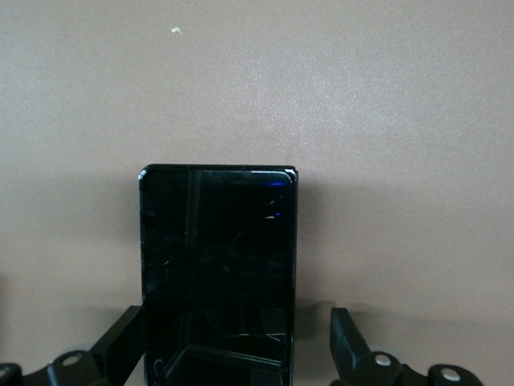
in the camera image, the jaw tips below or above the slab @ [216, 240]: below
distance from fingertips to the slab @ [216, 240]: 2.1 in
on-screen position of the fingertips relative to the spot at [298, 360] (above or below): above
